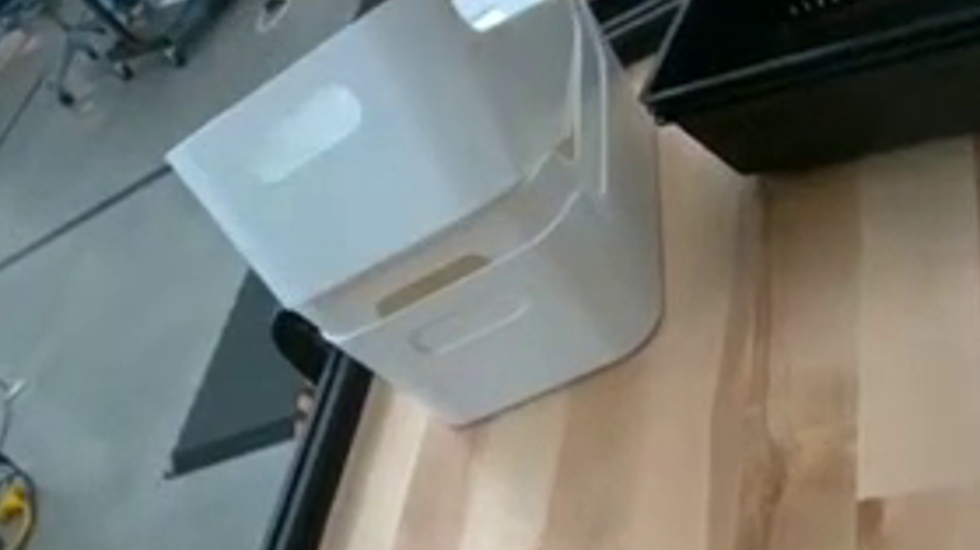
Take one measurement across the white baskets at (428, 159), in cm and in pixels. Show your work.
Physical size: about 17.9 cm
Endpoints: (342, 29), (575, 379)
Size in pixels = sqrt((575 - 342)^2 + (379 - 29)^2) = 420 px
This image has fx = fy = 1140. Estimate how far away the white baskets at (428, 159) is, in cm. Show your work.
Depth = focal length * physical size / size in pixels = 1140 * 17.9 / 420 = 48.6 cm
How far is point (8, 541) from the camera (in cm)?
295.2
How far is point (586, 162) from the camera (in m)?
0.471
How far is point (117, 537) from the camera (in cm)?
262.5
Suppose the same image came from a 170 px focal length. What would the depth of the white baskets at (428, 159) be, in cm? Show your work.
Depth = focal length * physical size / size in pixels = 170 * 17.9 / 420 = 7.2 cm
